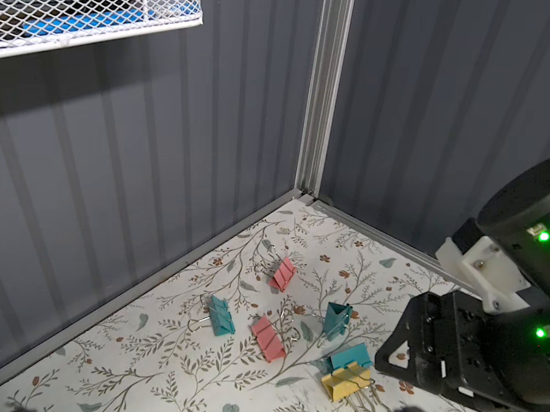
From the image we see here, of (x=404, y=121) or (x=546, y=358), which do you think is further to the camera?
(x=404, y=121)

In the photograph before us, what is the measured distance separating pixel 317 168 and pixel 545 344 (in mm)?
574

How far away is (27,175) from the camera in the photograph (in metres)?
0.351

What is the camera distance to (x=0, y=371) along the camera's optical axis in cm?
40.0

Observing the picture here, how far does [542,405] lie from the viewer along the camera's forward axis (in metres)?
0.271

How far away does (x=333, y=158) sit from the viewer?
784 millimetres

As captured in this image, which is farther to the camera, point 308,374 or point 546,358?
point 308,374

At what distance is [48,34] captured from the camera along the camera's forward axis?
216mm

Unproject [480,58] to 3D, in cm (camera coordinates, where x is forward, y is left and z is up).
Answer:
(57.3, -27.6, 19.1)

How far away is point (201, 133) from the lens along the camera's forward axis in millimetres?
535

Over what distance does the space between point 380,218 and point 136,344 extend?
1.689 ft

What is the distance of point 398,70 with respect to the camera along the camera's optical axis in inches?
25.40

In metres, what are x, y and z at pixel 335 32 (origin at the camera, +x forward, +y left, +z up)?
(0.662, -0.096, 0.276)

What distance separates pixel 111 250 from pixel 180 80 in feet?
0.775

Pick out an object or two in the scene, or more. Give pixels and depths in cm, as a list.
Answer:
- yellow clip [345,382]: 42.1 cm

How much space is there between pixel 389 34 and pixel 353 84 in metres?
0.094

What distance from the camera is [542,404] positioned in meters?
0.263

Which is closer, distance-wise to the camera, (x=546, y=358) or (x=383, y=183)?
(x=546, y=358)
